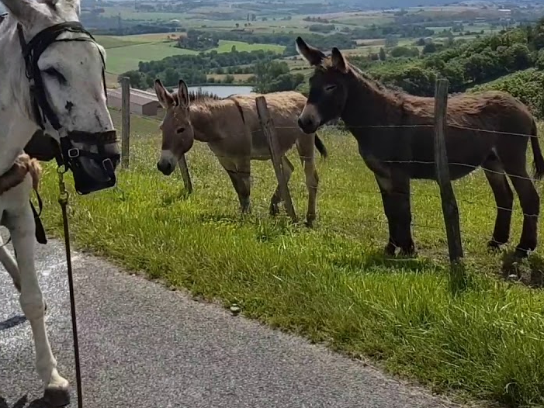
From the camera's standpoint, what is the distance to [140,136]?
19.6 meters

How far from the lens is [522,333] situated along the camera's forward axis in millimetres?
4430

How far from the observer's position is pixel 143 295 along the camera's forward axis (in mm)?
5575

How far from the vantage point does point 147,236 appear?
6.65 meters

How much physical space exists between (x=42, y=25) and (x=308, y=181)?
7174 millimetres

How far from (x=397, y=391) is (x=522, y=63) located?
57.1m

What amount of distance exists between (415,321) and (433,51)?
56.8m

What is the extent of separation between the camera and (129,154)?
13206 mm

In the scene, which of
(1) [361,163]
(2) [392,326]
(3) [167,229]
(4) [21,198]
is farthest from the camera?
(1) [361,163]

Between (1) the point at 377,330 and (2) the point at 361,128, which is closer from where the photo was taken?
(1) the point at 377,330

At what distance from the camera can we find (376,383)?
426cm

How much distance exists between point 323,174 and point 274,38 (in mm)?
57804

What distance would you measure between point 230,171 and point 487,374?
19.9 ft

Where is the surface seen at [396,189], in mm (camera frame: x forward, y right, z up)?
(7390, 1244, 147)

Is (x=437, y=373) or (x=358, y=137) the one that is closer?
(x=437, y=373)

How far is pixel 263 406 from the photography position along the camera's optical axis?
4.00 meters

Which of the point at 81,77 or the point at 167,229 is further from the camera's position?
the point at 167,229

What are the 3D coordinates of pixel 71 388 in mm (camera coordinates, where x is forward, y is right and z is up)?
(4149, -1172, -1086)

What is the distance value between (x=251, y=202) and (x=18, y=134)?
22.3ft

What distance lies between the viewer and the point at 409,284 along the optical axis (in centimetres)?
536

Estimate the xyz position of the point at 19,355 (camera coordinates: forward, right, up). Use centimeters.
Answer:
(455, -163, -99)

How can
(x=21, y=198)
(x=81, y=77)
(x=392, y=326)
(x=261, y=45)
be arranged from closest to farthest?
(x=81, y=77), (x=21, y=198), (x=392, y=326), (x=261, y=45)

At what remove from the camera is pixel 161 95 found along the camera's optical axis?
9678 millimetres
